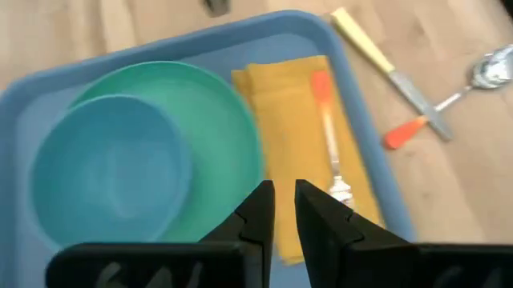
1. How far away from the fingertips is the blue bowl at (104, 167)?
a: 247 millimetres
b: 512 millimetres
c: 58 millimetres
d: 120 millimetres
a
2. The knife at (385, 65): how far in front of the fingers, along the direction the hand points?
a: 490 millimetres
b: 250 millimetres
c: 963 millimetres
b
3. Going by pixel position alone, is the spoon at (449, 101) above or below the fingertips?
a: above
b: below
a
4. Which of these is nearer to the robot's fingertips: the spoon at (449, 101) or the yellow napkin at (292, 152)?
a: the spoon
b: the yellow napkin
b
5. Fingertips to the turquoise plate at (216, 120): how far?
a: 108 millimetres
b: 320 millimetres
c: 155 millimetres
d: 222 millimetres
d
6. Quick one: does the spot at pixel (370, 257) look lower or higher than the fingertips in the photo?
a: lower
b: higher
a
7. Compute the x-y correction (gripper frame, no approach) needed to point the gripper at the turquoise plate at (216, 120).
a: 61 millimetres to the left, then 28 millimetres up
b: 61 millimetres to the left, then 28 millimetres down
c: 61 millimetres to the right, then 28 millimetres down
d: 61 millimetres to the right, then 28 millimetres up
b
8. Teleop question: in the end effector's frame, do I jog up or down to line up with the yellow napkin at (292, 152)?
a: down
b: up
a
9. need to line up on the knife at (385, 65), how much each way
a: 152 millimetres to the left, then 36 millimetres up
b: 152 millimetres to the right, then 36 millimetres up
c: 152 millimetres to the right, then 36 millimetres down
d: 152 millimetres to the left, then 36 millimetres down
b
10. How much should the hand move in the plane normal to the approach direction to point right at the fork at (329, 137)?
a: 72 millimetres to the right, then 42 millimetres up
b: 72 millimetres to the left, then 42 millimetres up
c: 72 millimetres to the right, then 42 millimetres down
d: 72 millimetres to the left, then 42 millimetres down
c
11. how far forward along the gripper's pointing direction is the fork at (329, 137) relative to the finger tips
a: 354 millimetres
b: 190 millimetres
b
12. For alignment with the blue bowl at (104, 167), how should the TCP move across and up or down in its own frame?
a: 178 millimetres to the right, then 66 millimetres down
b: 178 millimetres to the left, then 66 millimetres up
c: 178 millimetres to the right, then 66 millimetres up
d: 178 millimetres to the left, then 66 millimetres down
d
